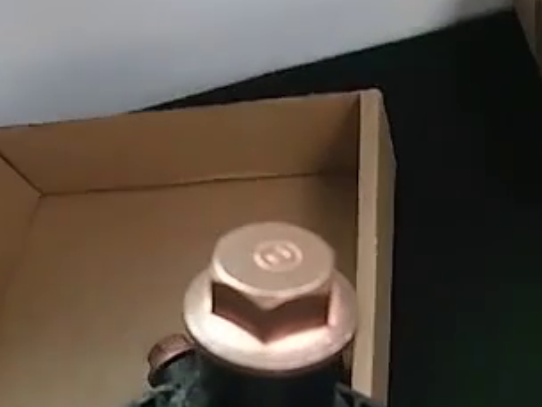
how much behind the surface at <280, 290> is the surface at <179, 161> 8.8 inches, approximately.
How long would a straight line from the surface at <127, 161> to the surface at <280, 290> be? Looks like 9.4 inches.
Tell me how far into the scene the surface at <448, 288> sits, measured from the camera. About 10.6 inches from the camera.
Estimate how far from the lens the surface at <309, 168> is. Roughly 12.4 inches from the viewpoint.
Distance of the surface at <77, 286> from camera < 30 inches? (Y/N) Y
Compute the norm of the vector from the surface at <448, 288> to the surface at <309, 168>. Best guess: 3.0 inches.
